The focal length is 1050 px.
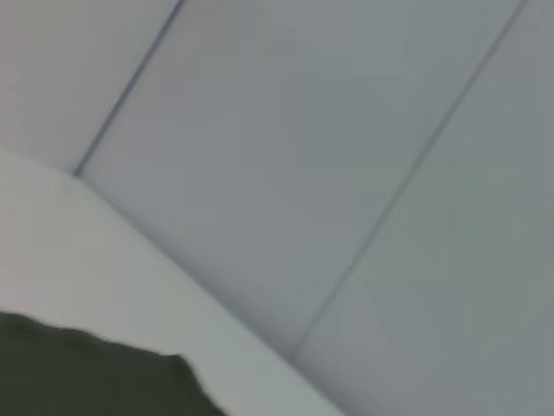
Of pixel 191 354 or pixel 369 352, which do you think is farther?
pixel 369 352

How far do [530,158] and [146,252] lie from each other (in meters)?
0.436

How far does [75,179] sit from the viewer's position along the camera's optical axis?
1.309 m

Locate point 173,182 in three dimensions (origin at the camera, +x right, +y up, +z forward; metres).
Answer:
(-0.122, 0.030, 1.267)

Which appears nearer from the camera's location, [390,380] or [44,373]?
[44,373]

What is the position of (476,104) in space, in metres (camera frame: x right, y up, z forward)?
(0.209, 0.108, 1.100)

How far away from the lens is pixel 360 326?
1108mm

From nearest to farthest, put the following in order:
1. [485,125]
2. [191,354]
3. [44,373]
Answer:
[44,373] → [191,354] → [485,125]

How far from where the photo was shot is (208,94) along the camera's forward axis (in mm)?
1265

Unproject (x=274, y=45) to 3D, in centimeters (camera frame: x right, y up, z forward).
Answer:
(-0.3, 18.7, 123.5)

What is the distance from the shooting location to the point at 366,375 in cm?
109.1

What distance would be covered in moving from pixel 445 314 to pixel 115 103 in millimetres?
506

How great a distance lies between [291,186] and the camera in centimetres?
119.0

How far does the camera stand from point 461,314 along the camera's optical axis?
3.453 ft

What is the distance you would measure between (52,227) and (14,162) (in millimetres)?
188

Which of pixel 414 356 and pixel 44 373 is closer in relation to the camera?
pixel 44 373

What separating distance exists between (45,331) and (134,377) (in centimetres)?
7.2

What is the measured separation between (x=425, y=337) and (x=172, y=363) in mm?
318

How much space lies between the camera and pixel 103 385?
0.732 m

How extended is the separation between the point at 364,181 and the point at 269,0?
257 millimetres

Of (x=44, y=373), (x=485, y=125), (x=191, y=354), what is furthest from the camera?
(x=485, y=125)

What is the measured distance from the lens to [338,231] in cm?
114.9

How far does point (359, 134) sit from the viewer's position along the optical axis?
116.1cm
